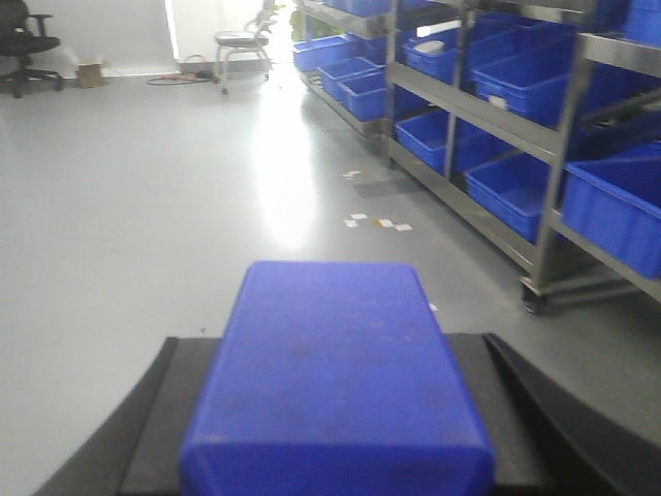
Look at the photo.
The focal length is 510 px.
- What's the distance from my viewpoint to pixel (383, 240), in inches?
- around 85.3 in
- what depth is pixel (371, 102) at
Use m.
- around 2.982 m
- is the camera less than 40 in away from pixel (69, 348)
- nope
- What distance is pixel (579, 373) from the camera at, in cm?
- around 148.3 cm
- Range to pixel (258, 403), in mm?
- around 79 mm
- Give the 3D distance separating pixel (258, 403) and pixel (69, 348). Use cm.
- around 176.2 cm
